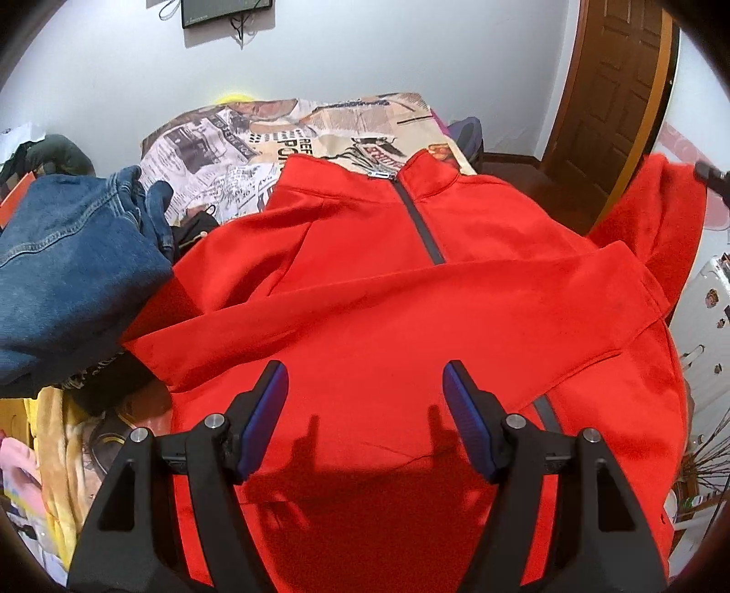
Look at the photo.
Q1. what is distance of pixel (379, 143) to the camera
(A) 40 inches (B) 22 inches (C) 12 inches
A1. (B)

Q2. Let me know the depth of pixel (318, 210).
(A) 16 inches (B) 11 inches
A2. (B)

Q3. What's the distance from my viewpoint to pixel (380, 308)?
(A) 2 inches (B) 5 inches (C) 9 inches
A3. (C)

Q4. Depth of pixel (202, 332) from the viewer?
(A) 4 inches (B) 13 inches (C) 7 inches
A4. (C)

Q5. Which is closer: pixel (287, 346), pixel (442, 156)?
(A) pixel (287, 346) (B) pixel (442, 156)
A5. (A)

